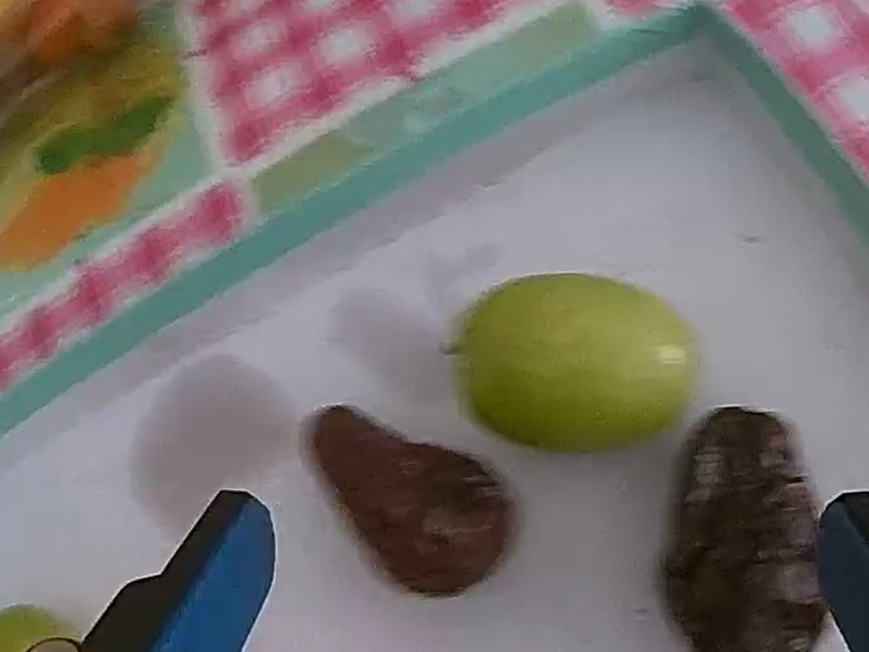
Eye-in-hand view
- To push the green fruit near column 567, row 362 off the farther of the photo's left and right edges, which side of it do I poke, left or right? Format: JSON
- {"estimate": "right"}
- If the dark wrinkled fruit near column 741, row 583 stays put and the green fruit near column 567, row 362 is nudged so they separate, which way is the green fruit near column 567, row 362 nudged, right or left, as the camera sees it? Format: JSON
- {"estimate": "left"}
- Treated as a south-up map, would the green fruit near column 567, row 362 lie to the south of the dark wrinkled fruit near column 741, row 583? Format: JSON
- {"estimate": "yes"}
